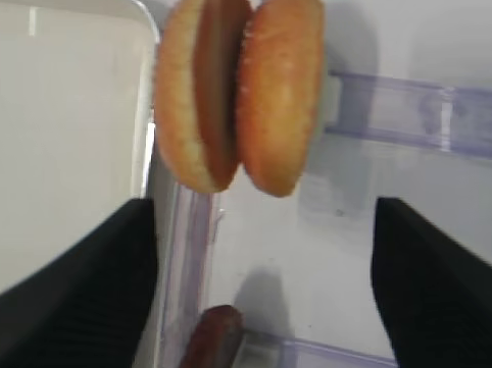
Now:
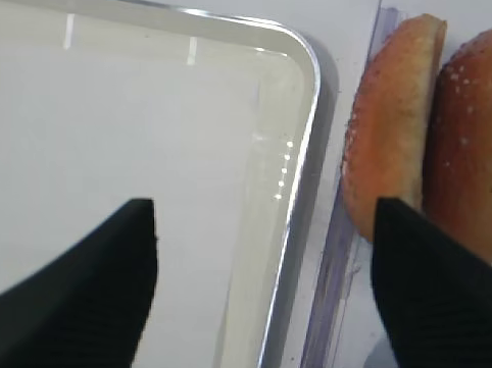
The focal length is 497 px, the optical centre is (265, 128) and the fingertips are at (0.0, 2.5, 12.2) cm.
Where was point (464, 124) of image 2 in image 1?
[243, 74]
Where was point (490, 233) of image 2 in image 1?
[271, 170]
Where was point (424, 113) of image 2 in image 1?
[192, 66]
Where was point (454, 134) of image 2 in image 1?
[240, 83]
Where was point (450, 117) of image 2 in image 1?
[239, 68]
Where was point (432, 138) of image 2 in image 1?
[233, 89]
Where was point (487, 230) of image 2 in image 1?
[268, 167]
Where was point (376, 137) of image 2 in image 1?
[159, 91]
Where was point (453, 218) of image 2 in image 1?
[244, 159]
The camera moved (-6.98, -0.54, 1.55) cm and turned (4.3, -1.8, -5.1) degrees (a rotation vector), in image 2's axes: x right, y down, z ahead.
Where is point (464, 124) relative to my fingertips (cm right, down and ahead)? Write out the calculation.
Same point in image 1: (243, 74)
Lens distortion: small
Without the rotation = (243, 74) rotated by (-4.3, 1.8, 5.1) degrees = (262, 110)
Disparity in x = 262 - 464 = -202 px
Pixels from centre = 262 - 265 = -3 px
Depth = (focal length * move right - pixels from centre * move ahead) / disparity = (497 * (-6.98) - (-3) * 1.55) / (-202) = (-3469.06 - (-4.65)) / (-202) = -3464.41 / (-202) = 17.2 cm
Right of the camera = (x - centre x) * depth / focal length = (464 - 265) * 17.2 / 497 = 6.9 cm
Down from the camera = (y - centre y) * depth / focal length = (124 - 128) * 17.2 / 497 = -0.1 cm
Offset = (right, down, depth) - fingertips = (6.9, -0.1, 17.2) - (0.0, 2.5, 12.2) = (6.9, -2.6, 5.0) cm
If I closed now, would that point be between the fingertips? no
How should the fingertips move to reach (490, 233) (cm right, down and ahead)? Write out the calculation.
Same point in image 1: (271, 170)
Lens distortion: small
Without the rotation = (271, 170) rotated by (-4.3, 1.8, 5.1) degrees = (281, 209)
Disparity in x = 281 - 490 = -209 px
Pixels from centre = 281 - 265 = 16 px
Depth = (focal length * move right - pixels from centre * move ahead) / disparity = (497 * (-6.98) - 16 * 1.55) / (-209) = (-3469.06 - 24.8) / (-209) = -3493.86 / (-209) = 16.7 cm
Right of the camera = (x - centre x) * depth / focal length = (490 - 265) * 16.7 / 497 = 7.6 cm
Down from the camera = (y - centre y) * depth / focal length = (233 - 128) * 16.7 / 497 = 3.5 cm
Offset = (right, down, depth) - fingertips = (7.6, 3.5, 16.7) - (0.0, 2.5, 12.2) = (7.6, 1.0, 4.5) cm
If I closed now, would that point be between the fingertips? no
